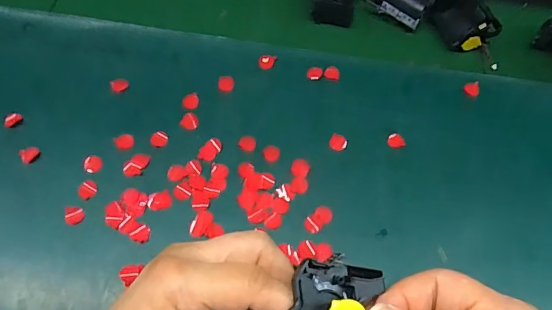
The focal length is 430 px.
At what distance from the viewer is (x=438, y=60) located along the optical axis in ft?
1.616

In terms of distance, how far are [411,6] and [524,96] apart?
0.548ft

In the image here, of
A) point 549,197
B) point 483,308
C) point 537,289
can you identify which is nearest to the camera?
point 483,308

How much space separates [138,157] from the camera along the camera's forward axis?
1.337 feet

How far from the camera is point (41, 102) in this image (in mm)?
432

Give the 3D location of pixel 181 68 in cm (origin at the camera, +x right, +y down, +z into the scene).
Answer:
(-10.1, -9.3, 45.5)

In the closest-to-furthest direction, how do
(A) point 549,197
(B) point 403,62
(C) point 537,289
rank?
(C) point 537,289 → (A) point 549,197 → (B) point 403,62

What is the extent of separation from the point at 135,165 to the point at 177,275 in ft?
0.736

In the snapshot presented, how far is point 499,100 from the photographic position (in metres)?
0.462

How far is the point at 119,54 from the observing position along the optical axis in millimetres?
458

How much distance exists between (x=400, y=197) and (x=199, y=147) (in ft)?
0.652

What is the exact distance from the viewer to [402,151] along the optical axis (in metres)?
0.427

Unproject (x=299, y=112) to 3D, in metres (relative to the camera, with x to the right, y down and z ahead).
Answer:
(0.024, -0.043, 0.438)

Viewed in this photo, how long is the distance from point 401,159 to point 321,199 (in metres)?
0.093

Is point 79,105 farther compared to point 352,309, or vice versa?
point 79,105

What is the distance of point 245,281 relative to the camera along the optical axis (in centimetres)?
19.9

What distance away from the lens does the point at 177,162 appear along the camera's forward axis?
0.406 meters

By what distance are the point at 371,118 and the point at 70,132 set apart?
300mm

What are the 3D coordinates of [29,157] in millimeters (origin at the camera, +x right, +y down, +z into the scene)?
(-231, 3, 400)

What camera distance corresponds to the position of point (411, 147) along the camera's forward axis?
43.0cm

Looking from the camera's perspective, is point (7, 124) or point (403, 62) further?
point (403, 62)

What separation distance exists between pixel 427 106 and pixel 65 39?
0.396 meters

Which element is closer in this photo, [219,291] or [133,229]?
[219,291]
